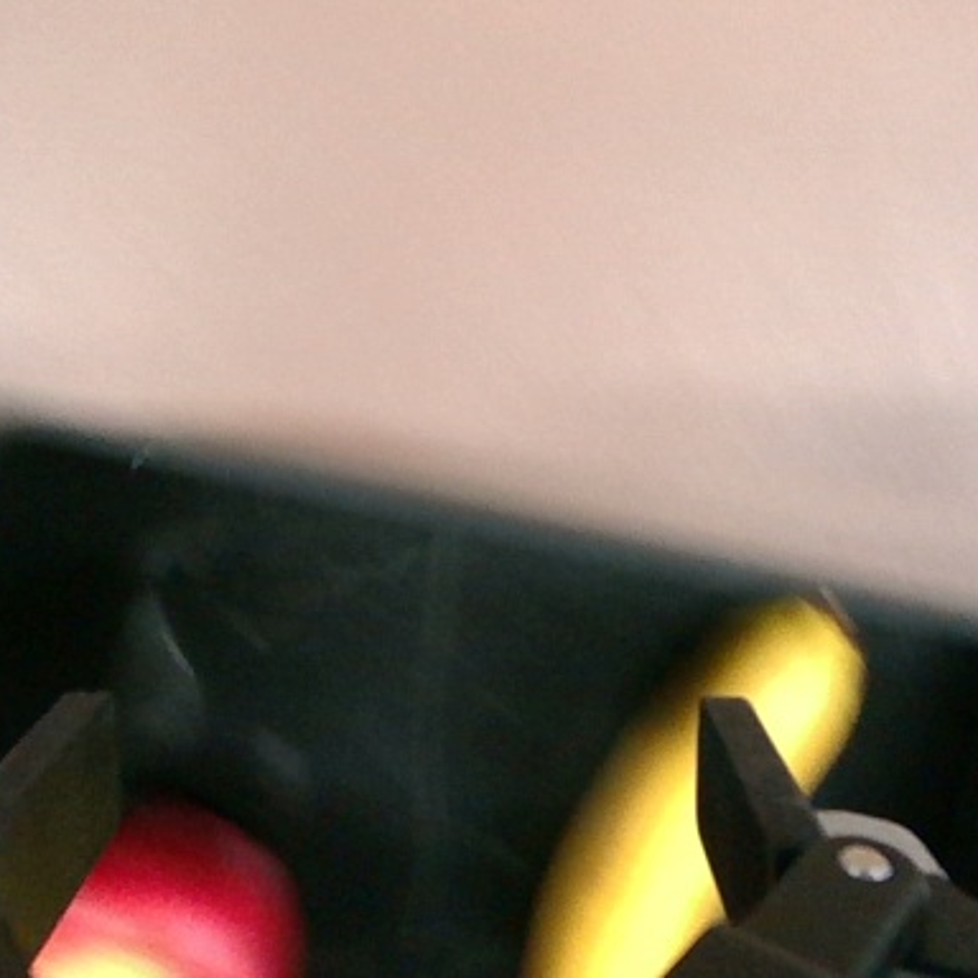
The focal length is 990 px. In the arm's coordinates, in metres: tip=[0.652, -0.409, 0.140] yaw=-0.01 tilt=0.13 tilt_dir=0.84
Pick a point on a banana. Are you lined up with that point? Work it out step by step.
Banana: at (627, 895)
Spot straight below the gripper: (398, 589)
Error right in the image ≈ 0.061 m
Error up in the image ≈ -0.080 m
Image right, in the arm's axes = (cos(yaw), sin(yaw)) = (cos(-0.01), sin(-0.01)) = (1.000, -0.010)
Image up, in the arm's axes = (-sin(yaw), cos(yaw)) = (0.010, 1.000)
Move = error right × image right + error up × image up = 0.061 × (1.000, -0.010) + (-0.080) × (0.010, 1.000) = (0.060, -0.081) m
Goal = tip + move = (0.652, -0.409) + (0.060, -0.081) = (0.712, -0.490) m
Length of the move = √(0.060² + (-0.081)²) = 0.101 m
Lined up (within 0.02 m)? 0.101 ≥ 0.02, so no
